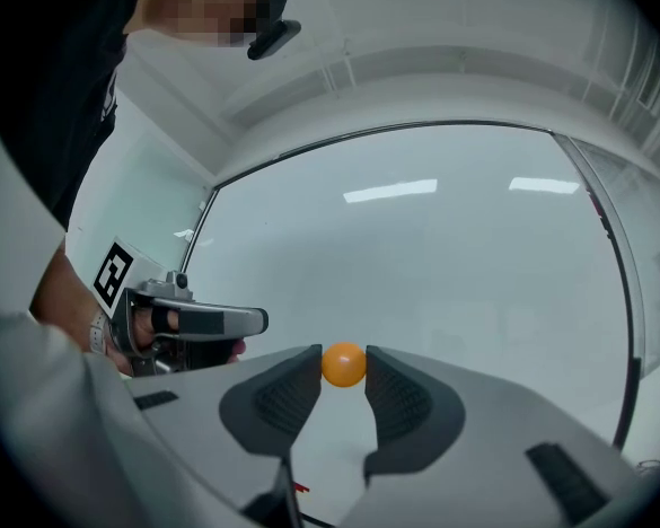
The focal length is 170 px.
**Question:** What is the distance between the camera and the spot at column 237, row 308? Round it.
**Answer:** roughly 0.15 m

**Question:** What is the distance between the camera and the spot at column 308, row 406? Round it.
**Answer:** roughly 0.08 m

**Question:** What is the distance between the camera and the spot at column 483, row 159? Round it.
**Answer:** roughly 0.23 m

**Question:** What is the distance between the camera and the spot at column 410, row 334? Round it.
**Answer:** roughly 0.21 m

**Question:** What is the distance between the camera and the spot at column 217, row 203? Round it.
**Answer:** roughly 0.61 m

